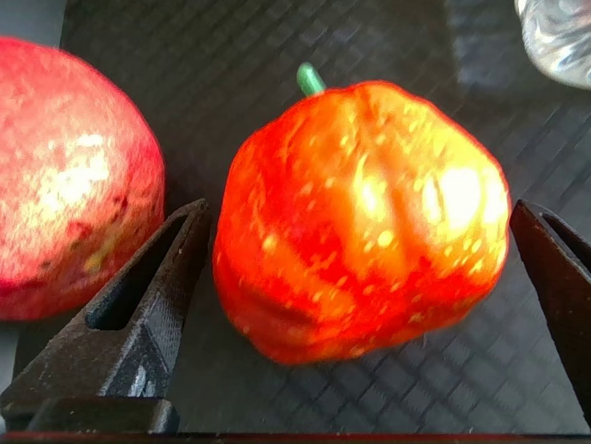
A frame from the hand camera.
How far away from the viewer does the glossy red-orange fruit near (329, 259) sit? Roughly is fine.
0.08 m.
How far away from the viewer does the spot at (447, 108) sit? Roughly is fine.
0.15 m.
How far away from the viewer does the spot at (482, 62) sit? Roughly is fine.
0.15 m.
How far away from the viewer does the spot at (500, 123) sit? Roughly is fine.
0.15 m.
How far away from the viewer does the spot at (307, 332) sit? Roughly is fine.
0.09 m.
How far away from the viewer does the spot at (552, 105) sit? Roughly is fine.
0.15 m.
